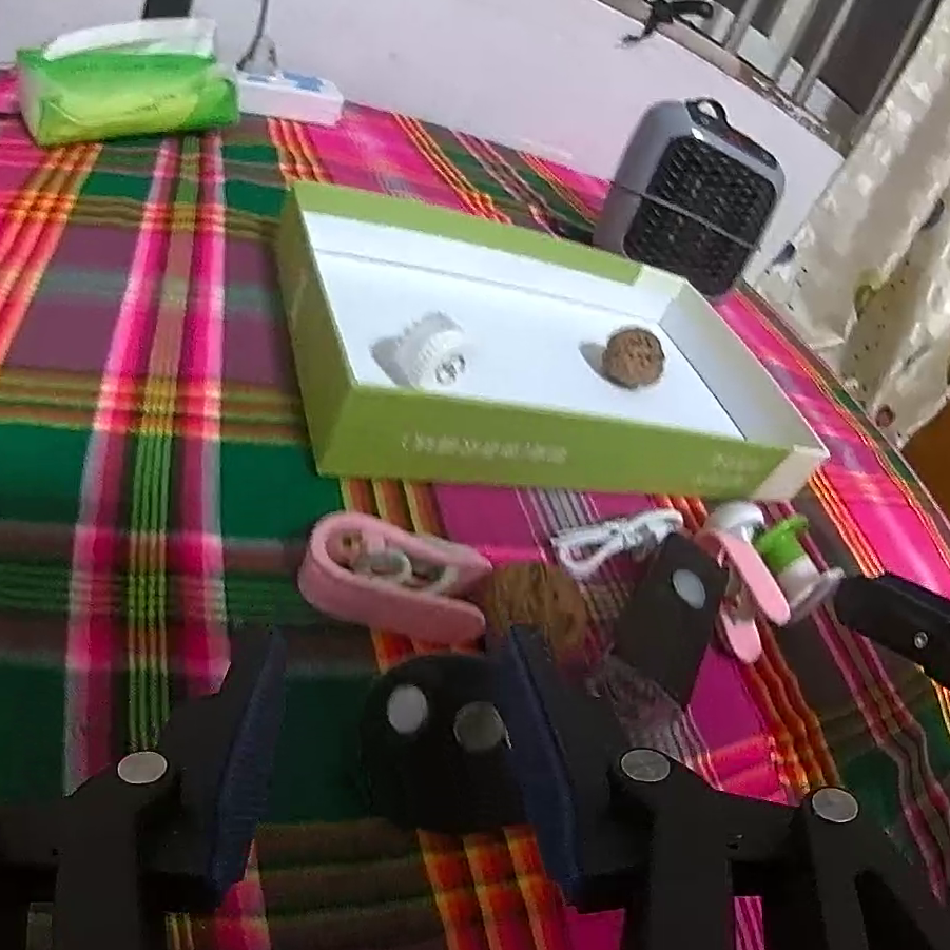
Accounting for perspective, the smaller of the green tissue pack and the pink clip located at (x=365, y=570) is the pink clip.
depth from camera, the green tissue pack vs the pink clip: farther
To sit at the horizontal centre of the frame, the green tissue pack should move right.
